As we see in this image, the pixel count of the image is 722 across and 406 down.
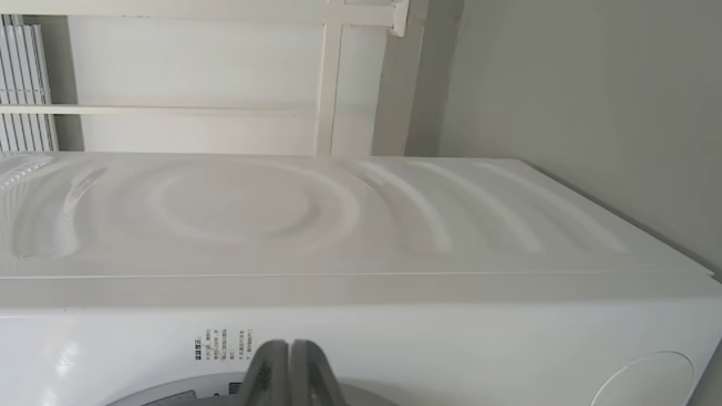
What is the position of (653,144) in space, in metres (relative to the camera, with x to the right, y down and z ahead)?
(0.318, -0.060, 0.677)

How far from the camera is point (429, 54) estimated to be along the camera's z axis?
120.4 cm

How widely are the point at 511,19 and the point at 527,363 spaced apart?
0.692 m

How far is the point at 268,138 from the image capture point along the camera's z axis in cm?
134.0

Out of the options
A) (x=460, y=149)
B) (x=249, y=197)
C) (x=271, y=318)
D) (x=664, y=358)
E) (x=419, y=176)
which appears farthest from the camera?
(x=460, y=149)

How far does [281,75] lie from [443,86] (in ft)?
1.185

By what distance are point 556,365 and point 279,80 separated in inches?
39.04

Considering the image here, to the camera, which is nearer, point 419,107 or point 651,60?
point 651,60

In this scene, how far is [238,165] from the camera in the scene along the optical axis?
74.0 centimetres

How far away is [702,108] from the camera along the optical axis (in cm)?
61.7

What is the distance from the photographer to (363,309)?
1.455ft

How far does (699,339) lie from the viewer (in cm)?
52.1

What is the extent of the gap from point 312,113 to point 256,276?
89.3 centimetres

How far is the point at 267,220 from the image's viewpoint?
0.584 metres

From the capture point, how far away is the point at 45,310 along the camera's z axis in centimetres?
38.9

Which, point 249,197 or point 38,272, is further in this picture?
point 249,197

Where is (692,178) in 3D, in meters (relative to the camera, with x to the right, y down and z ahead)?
(0.331, -0.020, 0.618)
